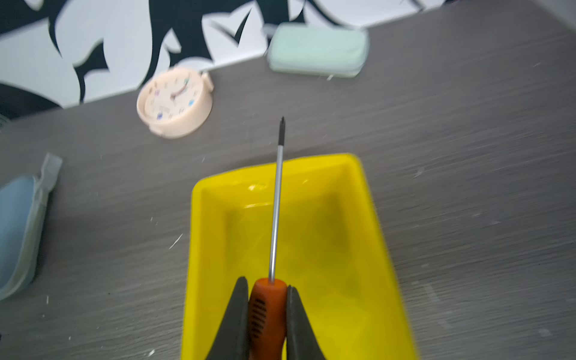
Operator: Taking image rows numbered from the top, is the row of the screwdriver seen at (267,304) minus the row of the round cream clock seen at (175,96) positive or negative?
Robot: positive
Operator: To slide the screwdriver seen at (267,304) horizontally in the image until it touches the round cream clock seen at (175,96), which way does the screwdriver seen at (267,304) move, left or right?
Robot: left
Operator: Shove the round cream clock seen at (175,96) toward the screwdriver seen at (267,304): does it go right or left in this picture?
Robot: right
